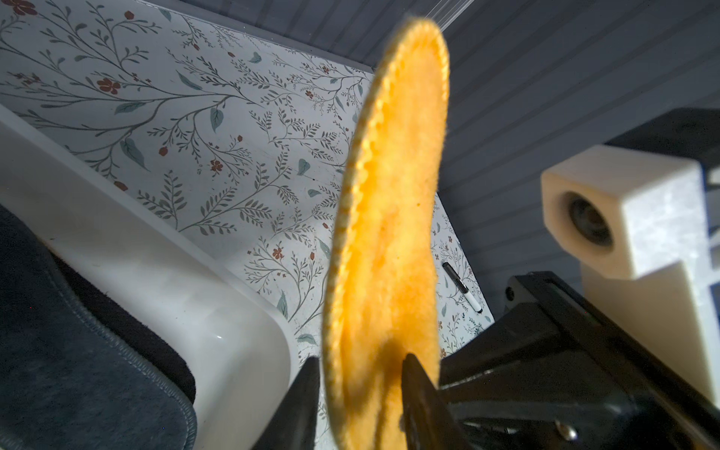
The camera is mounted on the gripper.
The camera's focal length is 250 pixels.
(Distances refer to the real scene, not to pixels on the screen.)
how far is it point (x=275, y=222) to point (x=462, y=358) 9.9 inches
Next, the distance between point (x=174, y=365) and point (x=617, y=245). 10.0 inches
Measure how far point (x=166, y=134) and point (x=284, y=113) are from each other. 6.4 inches
Distance of point (x=617, y=245) from the lens? 2.9 inches
how much further is point (x=284, y=113) than point (x=166, y=134) from the cam 4.7 inches
How far into the scene is point (x=275, y=222), counting from the camera? 12.1 inches
